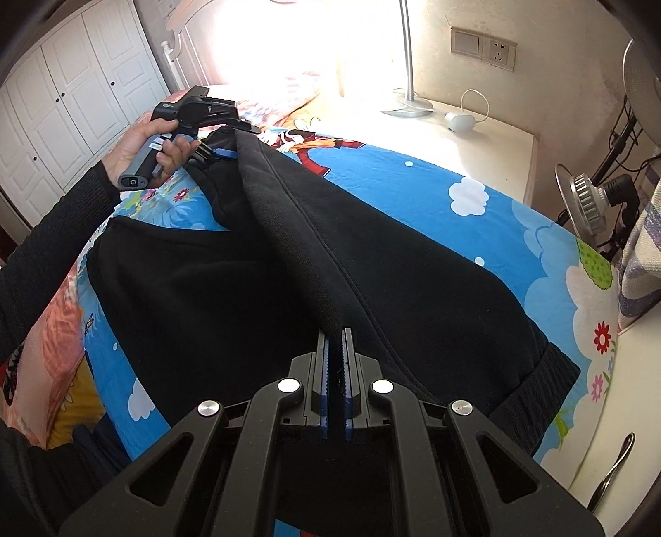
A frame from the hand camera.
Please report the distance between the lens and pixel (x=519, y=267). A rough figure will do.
23 cm
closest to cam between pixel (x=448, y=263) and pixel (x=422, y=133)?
Pixel (x=448, y=263)
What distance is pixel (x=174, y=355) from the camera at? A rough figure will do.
23 cm
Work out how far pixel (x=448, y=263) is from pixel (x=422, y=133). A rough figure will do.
38 cm
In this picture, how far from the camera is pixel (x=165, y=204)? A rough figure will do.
42 cm
